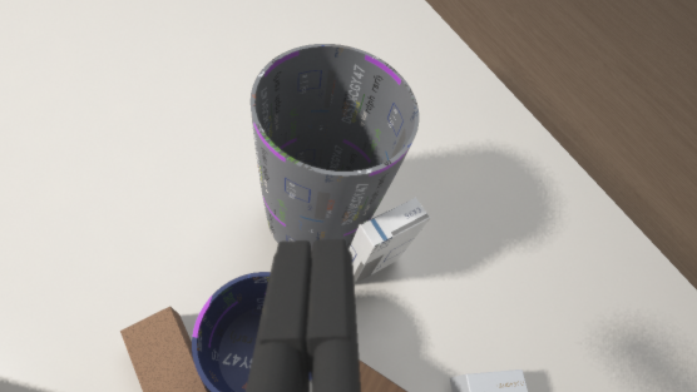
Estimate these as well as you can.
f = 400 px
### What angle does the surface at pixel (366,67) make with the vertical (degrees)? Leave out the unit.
0

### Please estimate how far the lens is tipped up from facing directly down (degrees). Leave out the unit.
30

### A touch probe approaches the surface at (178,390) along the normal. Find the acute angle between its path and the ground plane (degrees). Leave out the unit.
90

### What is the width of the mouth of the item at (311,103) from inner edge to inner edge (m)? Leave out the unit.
0.103

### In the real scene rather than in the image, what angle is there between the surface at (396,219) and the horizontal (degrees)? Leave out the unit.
0

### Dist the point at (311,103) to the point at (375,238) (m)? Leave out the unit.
0.124

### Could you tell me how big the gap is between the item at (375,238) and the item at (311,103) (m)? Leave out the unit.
0.006

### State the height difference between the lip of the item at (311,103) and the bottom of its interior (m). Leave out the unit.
0.159

